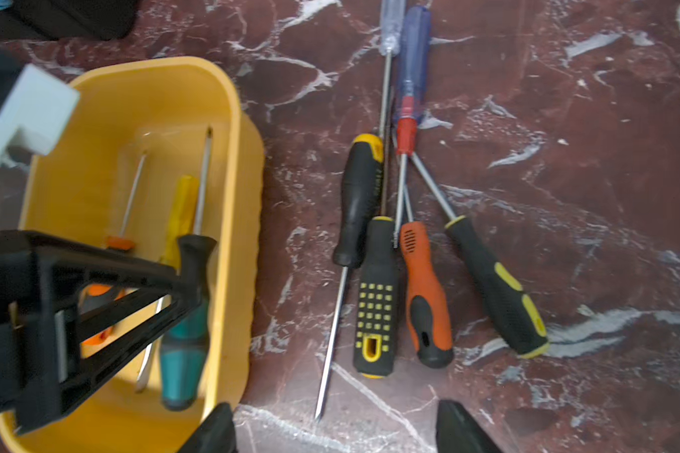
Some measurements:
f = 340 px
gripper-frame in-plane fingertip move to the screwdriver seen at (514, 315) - right by 10.1 centimeters / down by 4.0 centimeters
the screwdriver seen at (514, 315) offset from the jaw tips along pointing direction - 8.9 centimeters
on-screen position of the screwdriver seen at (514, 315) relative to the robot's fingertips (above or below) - above
